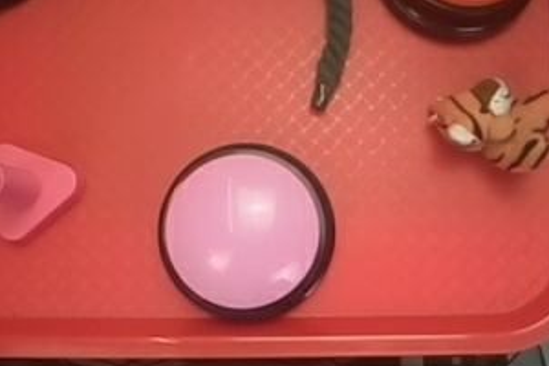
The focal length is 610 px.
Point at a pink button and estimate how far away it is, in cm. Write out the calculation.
Location: (247, 229)
Opposite edges: (247, 145), (247, 319)
Apparent span = 319 − 145 = 174 px
Physical span ≈ 7.9 cm
Distance from the camera = focal length × physical span / apparent span = 610 × 7.9 / 174 = 27.7 cm
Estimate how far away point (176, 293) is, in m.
0.30
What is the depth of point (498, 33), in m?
0.31
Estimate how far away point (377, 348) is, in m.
0.29
